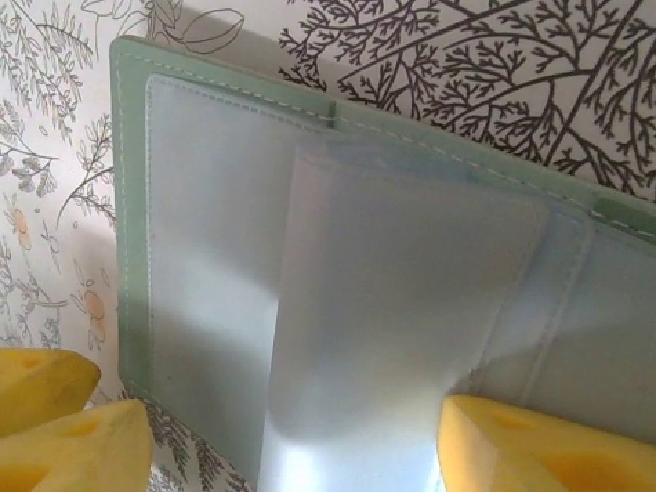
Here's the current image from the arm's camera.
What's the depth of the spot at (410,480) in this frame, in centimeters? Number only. 10.6
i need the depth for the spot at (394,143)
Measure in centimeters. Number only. 9.1
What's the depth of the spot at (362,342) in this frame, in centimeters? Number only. 9.9
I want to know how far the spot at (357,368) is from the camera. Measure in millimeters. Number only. 101
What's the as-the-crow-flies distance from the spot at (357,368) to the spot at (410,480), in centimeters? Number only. 2.5
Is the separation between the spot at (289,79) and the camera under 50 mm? No
